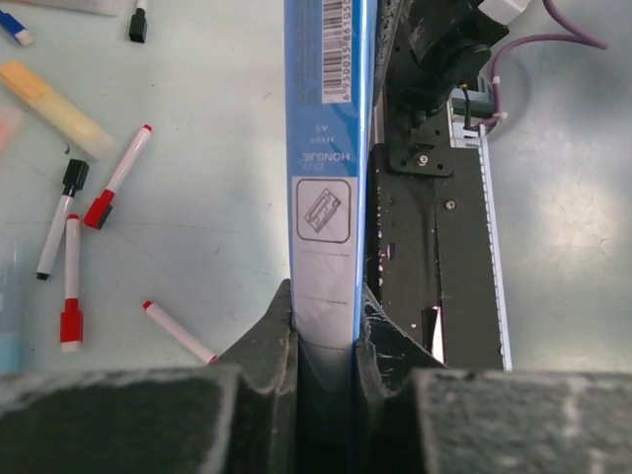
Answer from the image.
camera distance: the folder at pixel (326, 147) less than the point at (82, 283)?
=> Yes
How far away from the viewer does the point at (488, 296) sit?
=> 40.6 cm
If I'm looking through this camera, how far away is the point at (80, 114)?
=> 38.6 cm
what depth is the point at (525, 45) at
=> 52.2 cm
